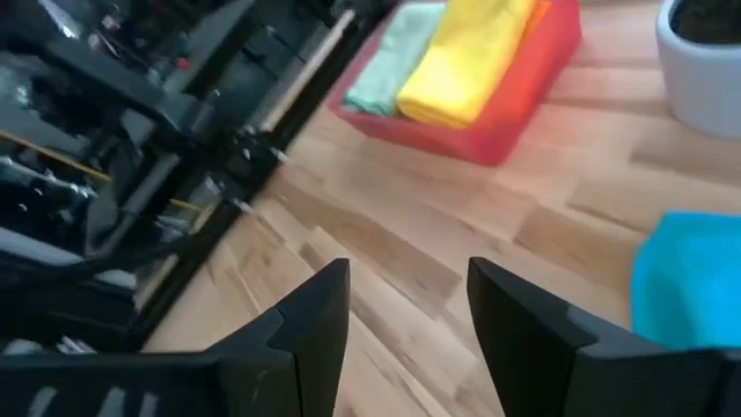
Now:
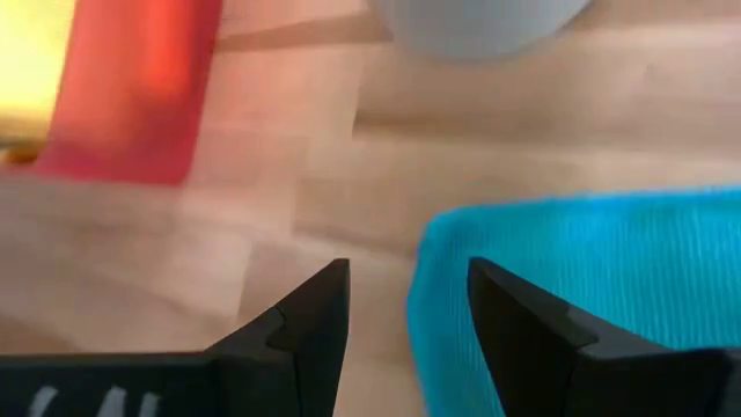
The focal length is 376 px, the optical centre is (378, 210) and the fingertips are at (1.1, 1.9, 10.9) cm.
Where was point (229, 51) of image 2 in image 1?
[554, 104]
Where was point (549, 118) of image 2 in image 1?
out of view
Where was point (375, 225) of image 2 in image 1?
[625, 213]
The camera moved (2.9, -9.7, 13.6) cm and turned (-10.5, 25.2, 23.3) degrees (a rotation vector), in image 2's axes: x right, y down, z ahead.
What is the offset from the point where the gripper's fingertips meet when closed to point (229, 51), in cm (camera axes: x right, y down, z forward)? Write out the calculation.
In image 1: (554, 104)
Lens distortion: small
Corrected for the turn = (554, 104) rotated by (10.5, -25.2, -23.3) degrees = (319, 7)
Parallax in x = 319 - 229 = 90 px
Pixels from centre = 319 - 378 = -59 px
Depth = (focal length * move right - pixels from centre * move ahead) / parallax = (376 * 2.9 - (-59) * 13.6) / 90 = (1090.4 - (-802.4)) / 90 = 1892.8 / 90 = 21.0 cm
Right of the camera = (x - centre x) * depth / focal length = (229 - 378) * 21.0 / 376 = -8.3 cm
Down from the camera = (y - centre y) * depth / focal length = (51 - 210) * 21.0 / 376 = -8.9 cm
Offset = (right, down, depth) - fingertips = (-8.3, -8.9, 21.0) - (1.1, 1.9, 10.9) = (-9.4, -10.8, 10.1) cm
Between the fingers? no
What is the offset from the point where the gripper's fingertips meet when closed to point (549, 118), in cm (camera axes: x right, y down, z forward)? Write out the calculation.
In image 1: out of view, so can't triangulate
Estimated depth: about 13.5 cm
Right of the camera = (x - centre x) * depth / focal length = (549 - 378) * 13.5 / 376 = 6.1 cm
Down from the camera = (y - centre y) * depth / focal length = (118 - 210) * 13.5 / 376 = -3.3 cm
Offset = (right, down, depth) - fingertips = (6.1, -3.3, 13.5) - (1.1, 1.9, 10.9) = (5.0, -5.2, 2.6) cm
Between the fingers? no
